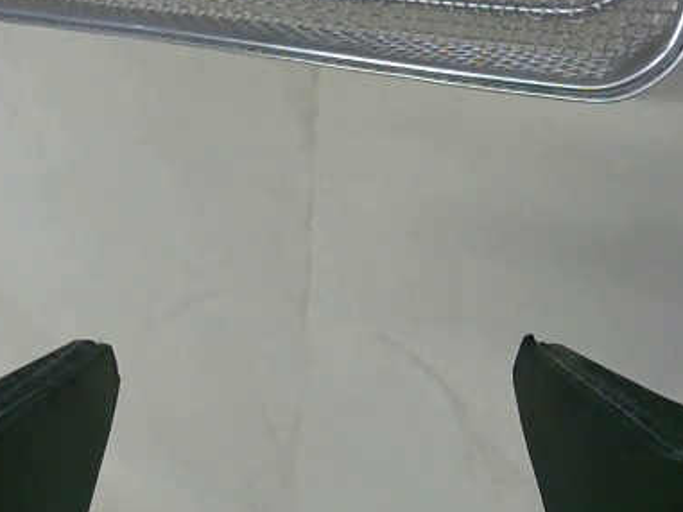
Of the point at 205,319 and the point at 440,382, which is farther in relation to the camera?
the point at 205,319

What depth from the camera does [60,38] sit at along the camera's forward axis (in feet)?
1.217

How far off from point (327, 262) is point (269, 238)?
0.032 m

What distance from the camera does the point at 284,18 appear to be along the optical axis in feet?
1.034

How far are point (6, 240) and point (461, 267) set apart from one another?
0.290 meters

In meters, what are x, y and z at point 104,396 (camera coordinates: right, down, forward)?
(-0.047, 0.028, 0.138)

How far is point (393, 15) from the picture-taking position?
29.4 cm

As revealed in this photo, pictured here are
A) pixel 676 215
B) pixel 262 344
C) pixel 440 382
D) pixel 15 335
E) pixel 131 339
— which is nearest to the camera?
pixel 676 215

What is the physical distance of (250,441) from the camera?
0.397m

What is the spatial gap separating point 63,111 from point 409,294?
0.712ft

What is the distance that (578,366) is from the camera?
4.78 inches

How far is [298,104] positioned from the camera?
324mm

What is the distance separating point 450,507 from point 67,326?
253 millimetres

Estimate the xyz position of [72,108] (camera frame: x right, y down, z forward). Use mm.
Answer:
(-148, -81, 381)

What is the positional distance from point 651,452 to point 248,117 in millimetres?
277

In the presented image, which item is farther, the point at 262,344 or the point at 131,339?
the point at 131,339

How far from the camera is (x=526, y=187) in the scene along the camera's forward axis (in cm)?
29.2

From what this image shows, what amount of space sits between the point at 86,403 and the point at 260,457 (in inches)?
11.13

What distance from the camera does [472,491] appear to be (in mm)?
345

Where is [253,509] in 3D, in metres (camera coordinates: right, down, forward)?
(-0.052, 0.149, 0.412)

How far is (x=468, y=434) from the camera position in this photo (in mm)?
337

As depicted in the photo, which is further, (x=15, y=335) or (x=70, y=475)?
(x=15, y=335)

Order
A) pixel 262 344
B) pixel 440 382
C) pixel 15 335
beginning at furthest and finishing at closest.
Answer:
1. pixel 15 335
2. pixel 262 344
3. pixel 440 382
